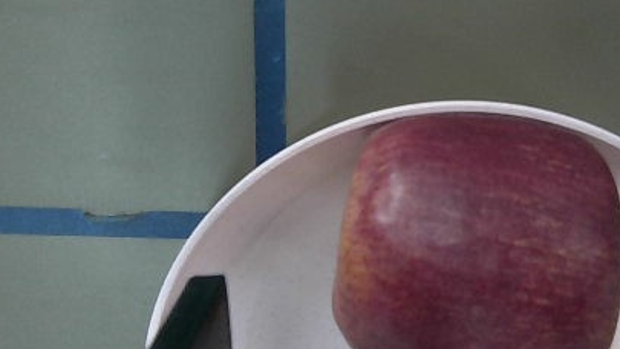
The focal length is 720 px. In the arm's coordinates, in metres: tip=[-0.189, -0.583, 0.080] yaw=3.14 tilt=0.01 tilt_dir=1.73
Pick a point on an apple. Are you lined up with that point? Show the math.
Apple: at (476, 254)
Going straight down, the gripper lands at: (442, 294)
Gap right in the image ≈ 0.007 m
Gap up in the image ≈ 0.010 m
Image right, in the arm's axes = (cos(yaw), sin(yaw)) = (cos(3.14), sin(3.14)) = (-1.000, 0.002)
Image up, in the arm's axes = (-sin(yaw), cos(yaw)) = (-0.002, -1.000)
Move = gap right × image right + gap up × image up = 0.007 × (-1.000, 0.002) + 0.010 × (-0.002, -1.000) = (-0.007, -0.010) m
Target = tip + move = (-0.189, -0.583) + (-0.007, -0.010) = (-0.196, -0.593) m
Distance to move = √((-0.007)² + (-0.010)²) = 0.012 m
Lined up (within 0.02 m)? 0.012 < 0.02, so yes
